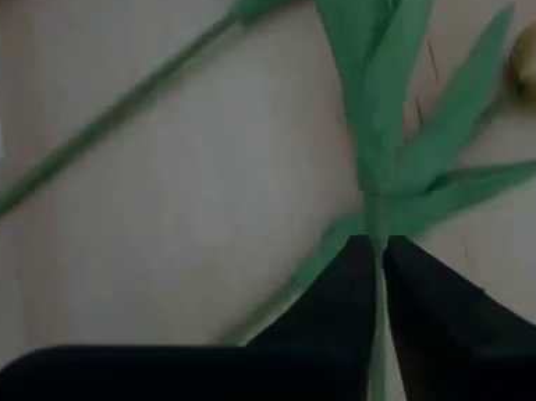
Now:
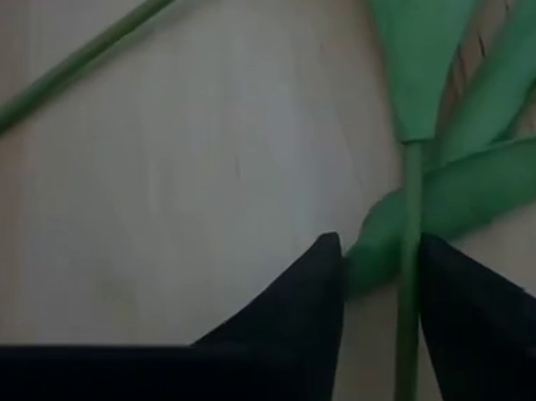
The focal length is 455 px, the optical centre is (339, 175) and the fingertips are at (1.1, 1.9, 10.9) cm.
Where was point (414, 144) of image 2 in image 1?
[381, 196]
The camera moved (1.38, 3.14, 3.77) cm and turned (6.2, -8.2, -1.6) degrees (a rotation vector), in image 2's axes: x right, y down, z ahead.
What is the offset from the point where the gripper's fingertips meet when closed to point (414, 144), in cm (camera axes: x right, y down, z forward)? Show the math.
In image 1: (381, 196)
Lens distortion: small
Corrected for the turn = (381, 196) rotated by (-6.2, 8.2, 1.6) degrees = (448, 249)
Shift in y = 249 - 144 = 105 px
Pixels from centre = 249 - 175 = 74 px
Depth = (focal length * move down - pixels from centre * move ahead) / shift = (455 * 3.14 - 74 * 3.77) / 105 = (1428.7 - 278.98) / 105 = 1149.72 / 105 = 10.9 cm
Right of the camera = (x - centre x) * depth / focal length = (414 - 339) * 10.9 / 455 = 1.8 cm
Down from the camera = (y - centre y) * depth / focal length = (144 - 175) * 10.9 / 455 = -0.7 cm
Offset = (right, down, depth) - fingertips = (1.8, -0.7, 10.9) - (1.1, 1.9, 10.9) = (0.7, -2.6, 0.0) cm
Would closing now pinch that exact spot? no
